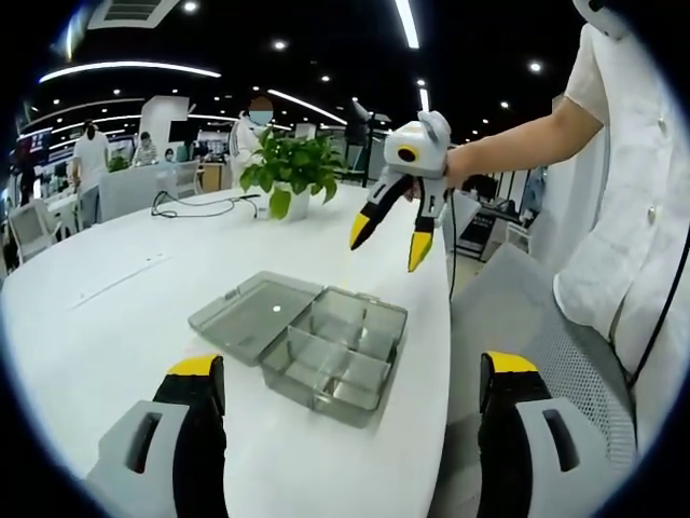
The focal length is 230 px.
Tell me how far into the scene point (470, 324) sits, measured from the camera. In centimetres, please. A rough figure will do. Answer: 31 cm
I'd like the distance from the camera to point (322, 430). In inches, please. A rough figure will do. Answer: 6 in
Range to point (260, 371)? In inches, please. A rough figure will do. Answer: 8 in
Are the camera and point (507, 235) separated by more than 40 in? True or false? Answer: true
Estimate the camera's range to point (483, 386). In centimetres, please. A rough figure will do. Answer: 8 cm
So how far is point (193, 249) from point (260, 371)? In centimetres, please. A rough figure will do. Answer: 38 cm
